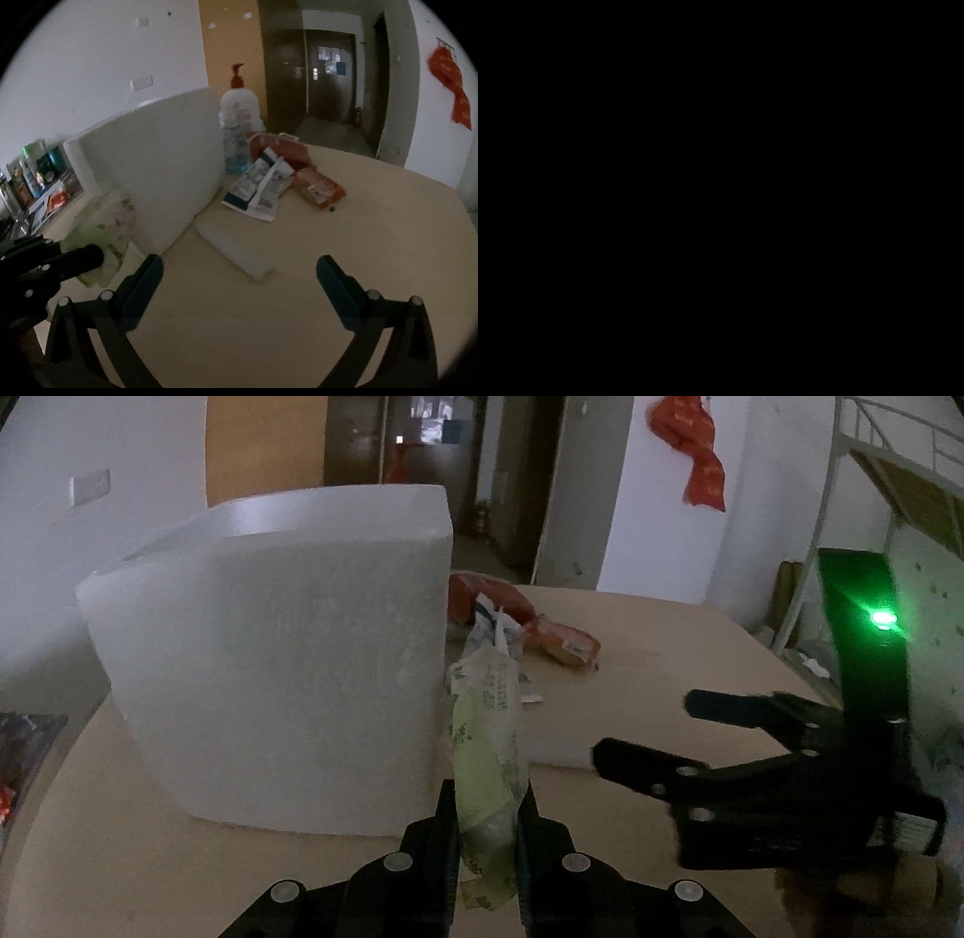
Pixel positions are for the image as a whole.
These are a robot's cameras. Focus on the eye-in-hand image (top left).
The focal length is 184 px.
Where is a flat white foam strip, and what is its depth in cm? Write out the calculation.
Location: (236, 247)
Edge pixels: (226, 258), (239, 241)
Apparent size = √((239 - 226)² + (258 - 241)²) = 21 px
Real size ≈ 2.4 cm
Distance = focal length × real size / apparent size = 184 × 2.4 / 21 = 21.0 cm
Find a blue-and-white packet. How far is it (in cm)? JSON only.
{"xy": [260, 185], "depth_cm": 26.2}
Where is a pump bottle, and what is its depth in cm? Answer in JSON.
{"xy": [239, 105], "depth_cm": 32.0}
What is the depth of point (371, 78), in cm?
182.6
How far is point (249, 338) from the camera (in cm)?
12.7
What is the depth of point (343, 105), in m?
2.851
